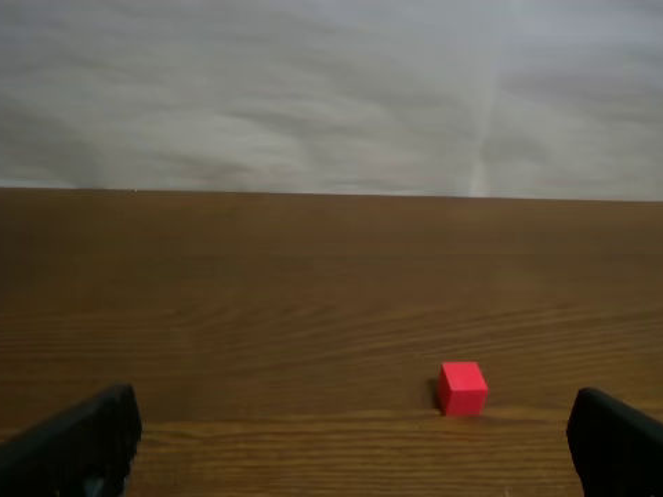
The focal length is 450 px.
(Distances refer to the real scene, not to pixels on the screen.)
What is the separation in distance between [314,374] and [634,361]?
0.899 feet

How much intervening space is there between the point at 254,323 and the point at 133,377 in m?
0.104

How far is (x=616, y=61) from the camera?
0.579 m

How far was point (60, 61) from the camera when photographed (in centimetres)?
55.4

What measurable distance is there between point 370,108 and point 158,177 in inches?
12.20

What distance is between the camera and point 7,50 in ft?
1.789

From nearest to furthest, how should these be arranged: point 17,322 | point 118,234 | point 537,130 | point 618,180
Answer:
point 17,322 < point 118,234 < point 537,130 < point 618,180

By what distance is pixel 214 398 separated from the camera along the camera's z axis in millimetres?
324

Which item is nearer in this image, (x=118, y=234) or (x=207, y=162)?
(x=118, y=234)

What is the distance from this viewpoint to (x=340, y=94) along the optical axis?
58.6 centimetres

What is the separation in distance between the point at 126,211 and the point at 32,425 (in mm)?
326

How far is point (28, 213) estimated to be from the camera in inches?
22.03

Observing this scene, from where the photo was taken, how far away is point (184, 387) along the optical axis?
33.2 centimetres

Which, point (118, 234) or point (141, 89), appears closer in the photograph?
point (118, 234)

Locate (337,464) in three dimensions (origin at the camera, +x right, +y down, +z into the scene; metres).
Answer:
(0.004, 0.137, 0.281)

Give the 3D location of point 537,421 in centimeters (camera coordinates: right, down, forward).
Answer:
(14.7, 12.4, 31.1)

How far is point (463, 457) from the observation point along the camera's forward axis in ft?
0.940
